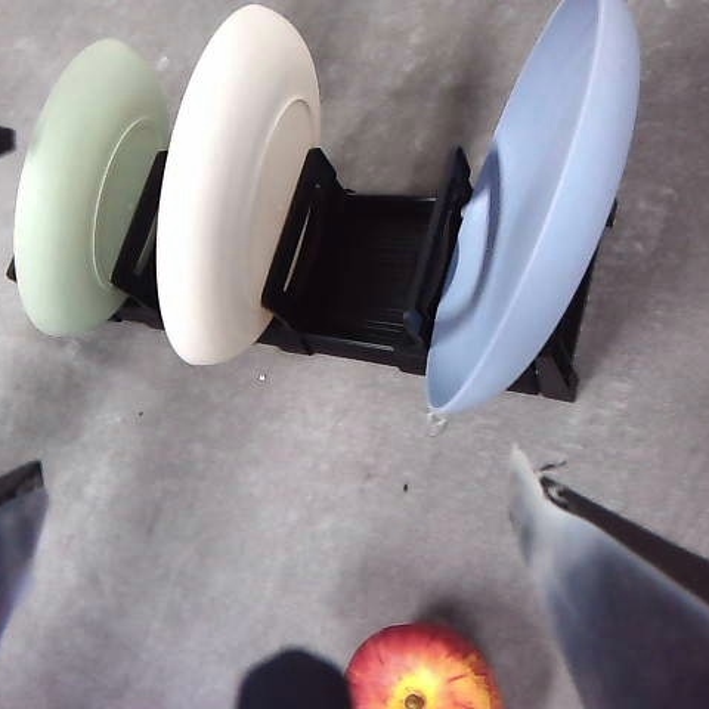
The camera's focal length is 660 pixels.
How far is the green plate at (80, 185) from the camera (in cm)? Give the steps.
Actual size ≈ 18.9 cm
Edges: (47, 332), (124, 44)
Size in the image = √((124 - 47)² + (332 - 44)²) = 298 px
Depth = focal length × actual size / size in the image = 660 × 18.9 / 298 = 41.9 cm
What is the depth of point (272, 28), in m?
0.329
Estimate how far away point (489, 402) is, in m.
0.383
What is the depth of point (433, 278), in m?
0.354
